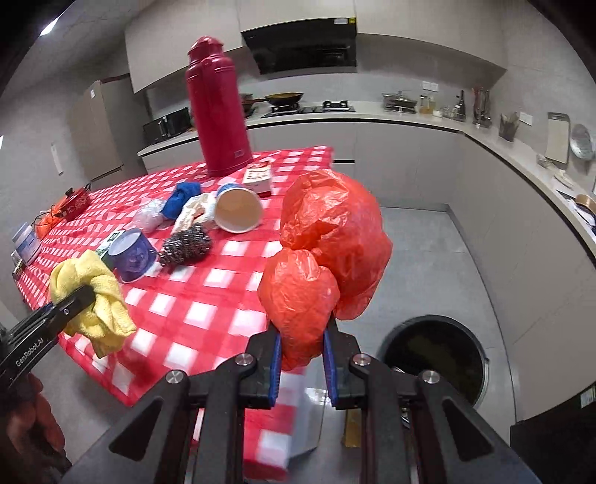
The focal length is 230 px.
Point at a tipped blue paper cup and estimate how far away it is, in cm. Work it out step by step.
Position in the image: (238, 210)
Edge pixels: (214, 205), (263, 211)
Apparent span = √((263 − 214)² + (211 − 205)²) = 49 px
Actual span ≈ 7.2 cm
Distance = focal length × actual span / apparent span = 230 × 7.2 / 49 = 33.8 cm
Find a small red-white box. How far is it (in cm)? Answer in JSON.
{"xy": [259, 178], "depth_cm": 39.6}
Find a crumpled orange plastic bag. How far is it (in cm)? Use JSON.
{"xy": [327, 253], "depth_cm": 11.1}
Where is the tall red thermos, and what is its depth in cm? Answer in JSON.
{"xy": [215, 112], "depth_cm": 41.4}
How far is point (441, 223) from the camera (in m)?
1.64
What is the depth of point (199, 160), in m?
1.78
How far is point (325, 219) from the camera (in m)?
0.11
